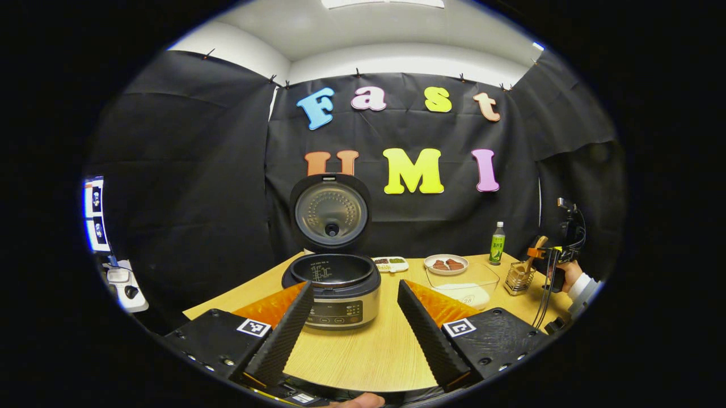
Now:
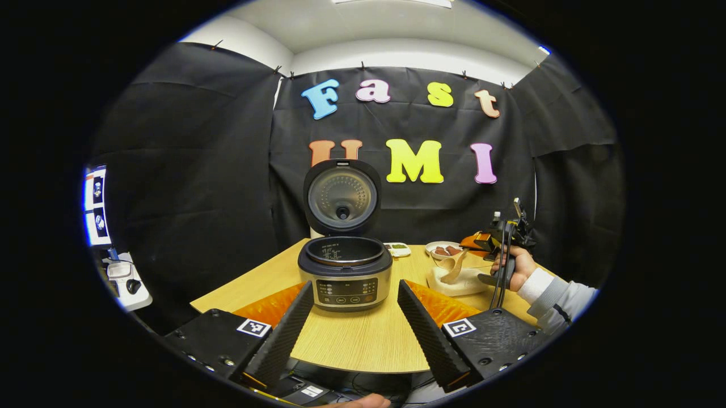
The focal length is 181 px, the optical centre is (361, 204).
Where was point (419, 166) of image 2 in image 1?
[418, 176]
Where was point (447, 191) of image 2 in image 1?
[448, 201]
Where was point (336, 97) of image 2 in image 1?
[331, 106]
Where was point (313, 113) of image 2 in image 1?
[308, 123]
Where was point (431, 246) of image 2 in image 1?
[431, 260]
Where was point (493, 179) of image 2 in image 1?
[496, 186]
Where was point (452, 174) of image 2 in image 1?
[452, 183]
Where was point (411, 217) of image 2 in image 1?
[410, 229]
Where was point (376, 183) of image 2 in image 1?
[366, 198]
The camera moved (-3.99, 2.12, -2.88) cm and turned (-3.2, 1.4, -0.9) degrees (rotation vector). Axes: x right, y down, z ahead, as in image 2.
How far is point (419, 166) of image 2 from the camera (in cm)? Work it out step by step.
Match in image 1: (418, 176)
Lens distortion: too large to triangulate
Depth ≈ 95.1 cm
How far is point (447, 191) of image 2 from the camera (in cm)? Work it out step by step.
Match in image 1: (448, 201)
Lens distortion: too large to triangulate
Depth ≈ 93.9 cm
